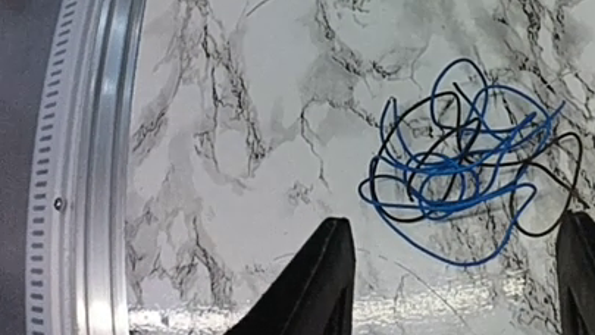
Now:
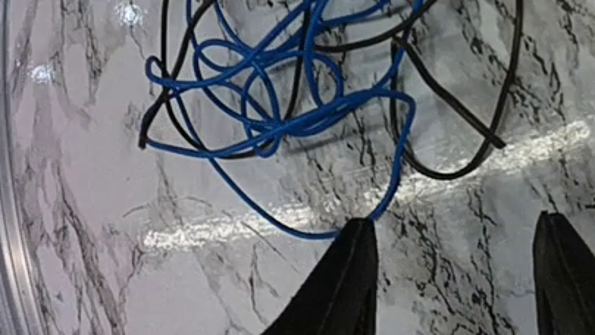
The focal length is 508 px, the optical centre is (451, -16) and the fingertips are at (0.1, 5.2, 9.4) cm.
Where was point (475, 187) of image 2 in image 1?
[550, 241]
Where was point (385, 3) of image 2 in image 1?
[507, 145]
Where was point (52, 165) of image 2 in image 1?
[186, 215]
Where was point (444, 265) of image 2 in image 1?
[530, 282]
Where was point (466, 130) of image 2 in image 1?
[548, 212]
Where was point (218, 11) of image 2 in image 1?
[399, 135]
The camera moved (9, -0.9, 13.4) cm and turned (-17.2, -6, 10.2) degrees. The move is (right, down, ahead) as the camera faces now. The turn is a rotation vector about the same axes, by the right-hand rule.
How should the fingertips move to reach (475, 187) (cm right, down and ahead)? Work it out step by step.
Same point in image 1: (550, 241)
Lens distortion: too large to triangulate
Depth ~ 13.1 cm
Right of the camera ~ 0.6 cm
Down from the camera ~ 5.5 cm
Offset = (right, down, depth) - fingertips = (0.6, 5.5, 13.1) - (0.1, 5.2, 9.4) = (0.5, 0.3, 3.7) cm
Between the fingers? no
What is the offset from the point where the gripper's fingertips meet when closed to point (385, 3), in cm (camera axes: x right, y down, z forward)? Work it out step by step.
Same point in image 1: (507, 145)
Lens distortion: small
With the camera's turn undone = (507, 145) rotated by (17.2, 6, -10.2) degrees = (572, -27)
Parallax in x = 572 - 385 = 187 px
Pixels from centre = 572 - 451 = 121 px
Depth = (focal length * move right - pixels from centre * move ahead) / parallax = (508 * 9 - 121 * 13.4) / 187 = (4572 - 1621.4) / 187 = 2950.6 / 187 = 15.8 cm
Right of the camera = (x - centre x) * depth / focal length = (385 - 451) * 15.8 / 508 = -2.1 cm
Down from the camera = (y - centre y) * depth / focal length = (3 - (-16)) * 15.8 / 508 = 0.6 cm
Offset = (right, down, depth) - fingertips = (-2.1, 0.6, 15.8) - (0.1, 5.2, 9.4) = (-2.2, -4.6, 6.4) cm
Between the fingers? no
